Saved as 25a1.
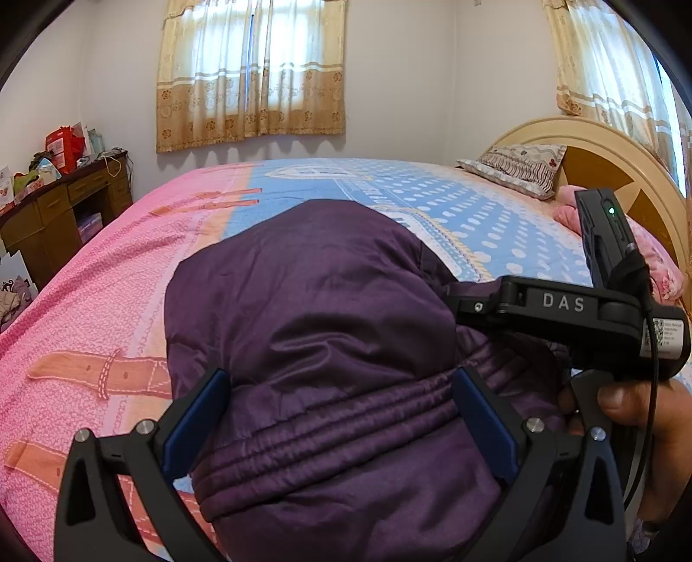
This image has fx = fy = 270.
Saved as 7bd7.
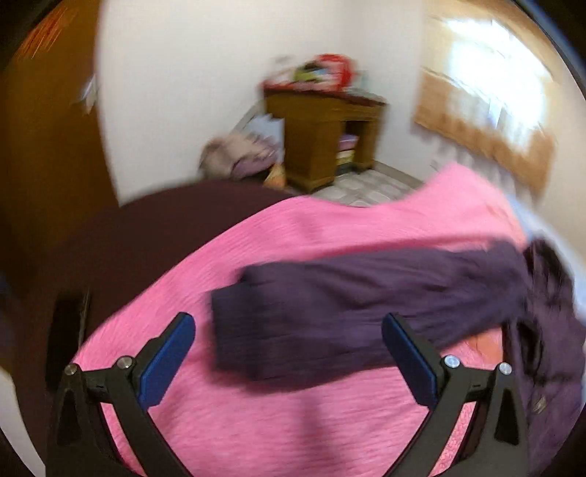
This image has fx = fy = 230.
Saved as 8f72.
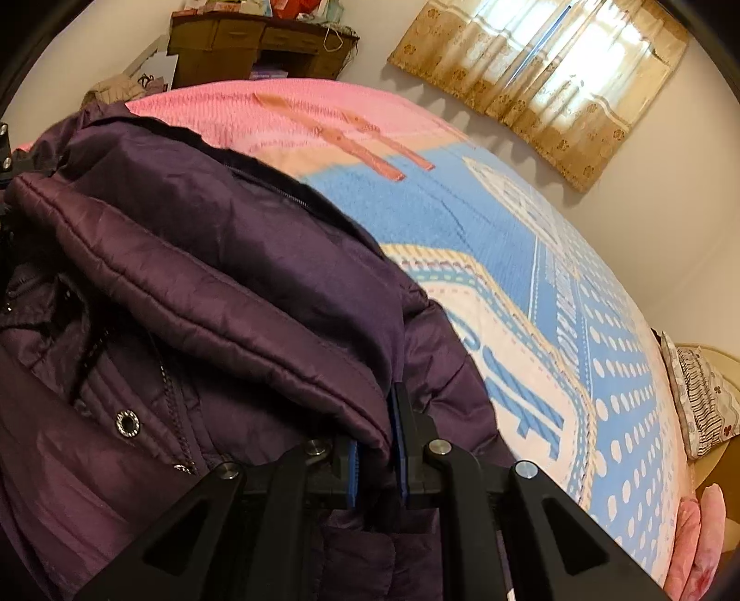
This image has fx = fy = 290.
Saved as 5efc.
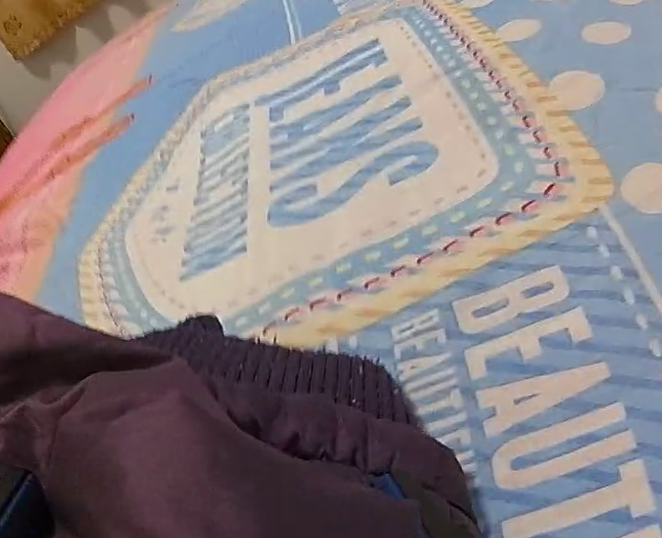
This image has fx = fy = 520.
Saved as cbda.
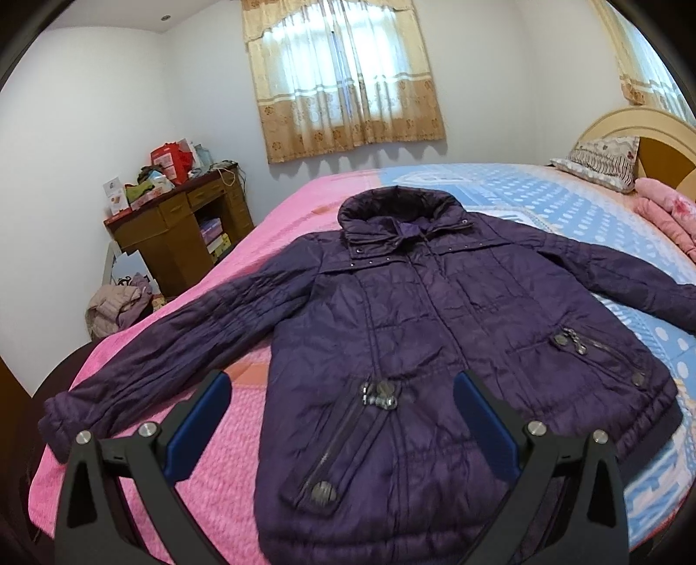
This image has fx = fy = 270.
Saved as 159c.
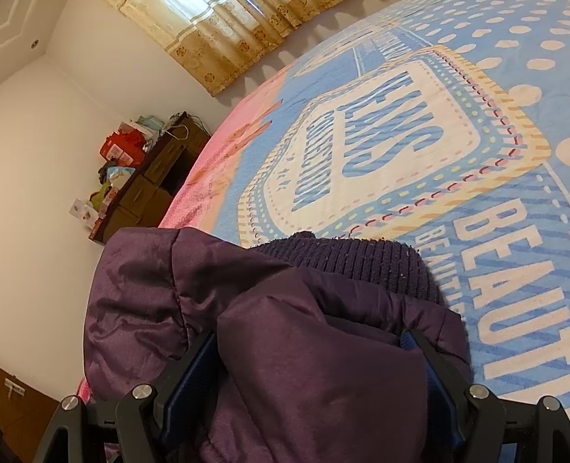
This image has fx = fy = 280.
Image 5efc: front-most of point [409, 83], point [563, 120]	point [563, 120]
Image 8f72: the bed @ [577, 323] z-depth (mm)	330
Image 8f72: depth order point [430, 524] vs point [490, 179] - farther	point [490, 179]
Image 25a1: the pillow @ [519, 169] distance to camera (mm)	1092
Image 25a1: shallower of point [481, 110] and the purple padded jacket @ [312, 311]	purple padded jacket @ [312, 311]
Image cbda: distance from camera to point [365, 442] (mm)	177
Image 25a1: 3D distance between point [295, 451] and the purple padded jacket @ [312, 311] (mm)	58
